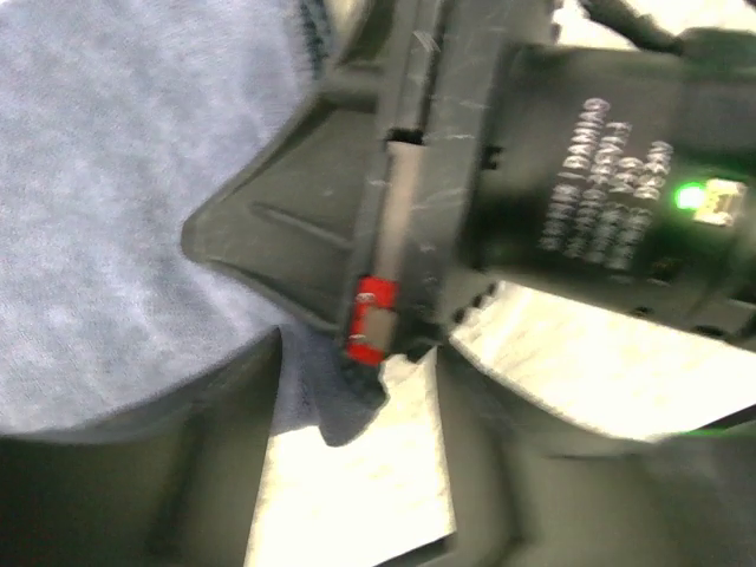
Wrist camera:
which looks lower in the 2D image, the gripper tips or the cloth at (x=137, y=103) In the 2D image, the gripper tips appear lower than the cloth at (x=137, y=103).
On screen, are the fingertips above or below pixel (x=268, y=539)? In the image, the fingertips are above pixel (x=268, y=539).
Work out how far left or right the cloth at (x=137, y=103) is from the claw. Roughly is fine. Best guess: 3 in to the left.
